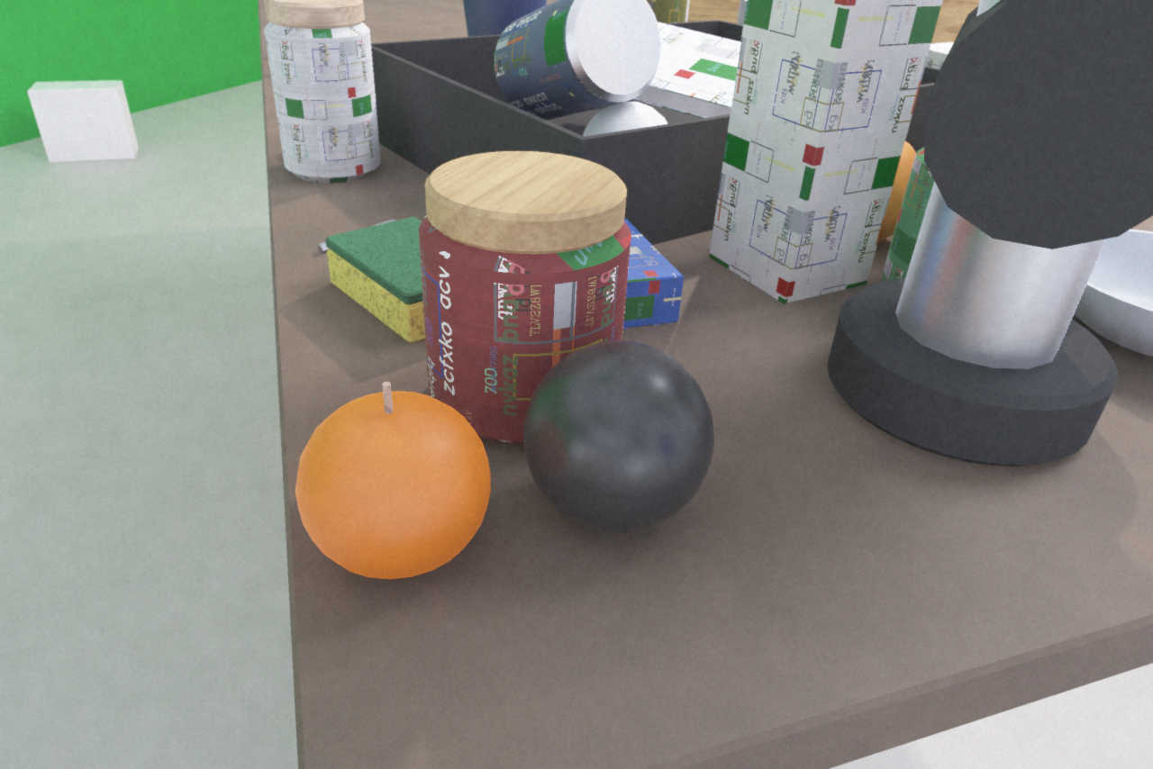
[request] Who's closer to the camera, the jar near <323, 88> or the ball near <618, 436>?
[A] the jar [B] the ball
[reply] B
[request] depth from camera for the can near <577, 56>
[A] 1.55 meters [B] 2.73 meters [C] 0.50 meters [D] 0.88 meters
[reply] C
[request] What's the z-distance of the spot at <861, 31> from the camera?
[A] 0.38 meters [B] 0.55 meters
[reply] A
[request] Checking: how far is the spot at <458, 218> from my camera right now?
[A] 0.28 meters [B] 0.18 meters
[reply] A
